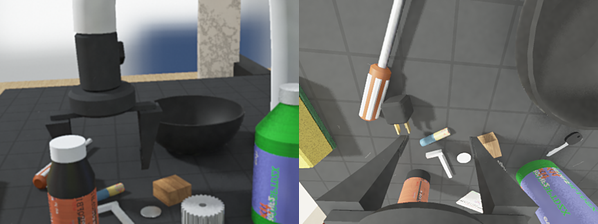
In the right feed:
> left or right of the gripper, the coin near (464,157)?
right
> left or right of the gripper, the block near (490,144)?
right
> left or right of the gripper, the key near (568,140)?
right
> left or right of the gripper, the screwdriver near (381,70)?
left
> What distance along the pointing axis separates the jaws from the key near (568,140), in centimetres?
2.6 centimetres
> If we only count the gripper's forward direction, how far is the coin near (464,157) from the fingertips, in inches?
0.8 inches
